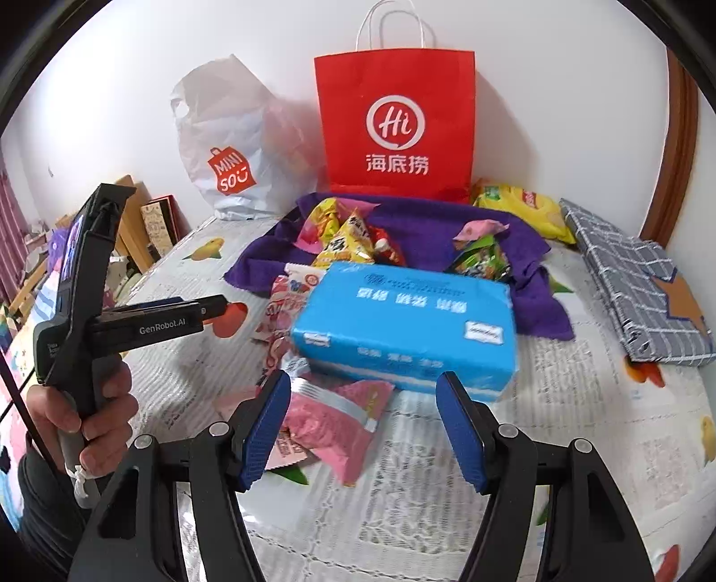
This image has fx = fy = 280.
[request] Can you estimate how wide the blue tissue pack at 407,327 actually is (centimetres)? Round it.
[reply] 9 cm
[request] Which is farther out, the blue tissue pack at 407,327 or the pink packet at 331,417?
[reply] the blue tissue pack
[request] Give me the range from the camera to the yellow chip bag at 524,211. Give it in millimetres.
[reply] 365 mm
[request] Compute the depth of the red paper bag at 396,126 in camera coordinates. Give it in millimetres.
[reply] 330 mm
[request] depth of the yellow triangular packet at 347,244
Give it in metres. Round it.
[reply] 0.26 m
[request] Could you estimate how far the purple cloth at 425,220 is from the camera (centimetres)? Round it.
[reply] 40 cm
